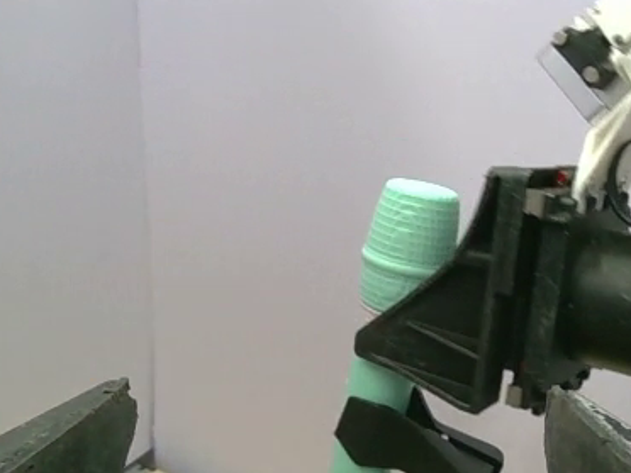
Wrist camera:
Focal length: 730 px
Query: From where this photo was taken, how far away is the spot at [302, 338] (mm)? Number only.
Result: 827
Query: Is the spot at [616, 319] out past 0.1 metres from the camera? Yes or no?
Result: Yes
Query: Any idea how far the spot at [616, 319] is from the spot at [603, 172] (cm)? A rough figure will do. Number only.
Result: 6
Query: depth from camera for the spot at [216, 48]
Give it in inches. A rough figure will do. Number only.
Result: 32
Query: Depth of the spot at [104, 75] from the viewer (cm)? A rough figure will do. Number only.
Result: 82
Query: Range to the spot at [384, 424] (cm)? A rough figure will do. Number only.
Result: 35
